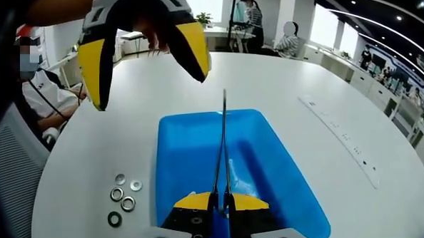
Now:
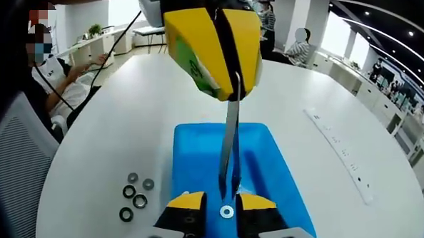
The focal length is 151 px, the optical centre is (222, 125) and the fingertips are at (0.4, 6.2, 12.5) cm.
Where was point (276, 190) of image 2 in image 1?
[278, 180]
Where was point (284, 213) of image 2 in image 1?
[290, 204]
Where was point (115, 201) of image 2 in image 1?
[103, 205]
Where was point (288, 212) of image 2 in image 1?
[295, 203]
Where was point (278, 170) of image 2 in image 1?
[278, 158]
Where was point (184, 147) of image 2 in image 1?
[171, 140]
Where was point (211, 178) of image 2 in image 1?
[205, 173]
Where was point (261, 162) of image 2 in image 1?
[258, 150]
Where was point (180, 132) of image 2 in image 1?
[166, 124]
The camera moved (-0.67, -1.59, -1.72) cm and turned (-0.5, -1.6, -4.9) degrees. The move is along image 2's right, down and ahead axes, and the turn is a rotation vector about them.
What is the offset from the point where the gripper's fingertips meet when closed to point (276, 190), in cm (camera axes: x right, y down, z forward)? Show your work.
Same point in image 1: (278, 180)
Lens distortion: too large to triangulate
Estimated depth ≈ 16.0 cm
Right of the camera ≈ 6.4 cm
Down from the camera ≈ 7.8 cm
Offset = (right, down, depth) - fingertips = (6.4, 7.8, 16.0) - (0.4, 6.2, 12.5) = (6.0, 1.6, 3.5) cm
Between the fingers? no
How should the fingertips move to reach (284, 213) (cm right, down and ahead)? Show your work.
Same point in image 1: (290, 204)
Lens distortion: too large to triangulate
Estimated depth ≈ 13.7 cm
Right of the camera ≈ 6.9 cm
Down from the camera ≈ 9.8 cm
Offset = (right, down, depth) - fingertips = (6.9, 9.8, 13.7) - (0.4, 6.2, 12.5) = (6.5, 3.6, 1.2) cm
Between the fingers? no
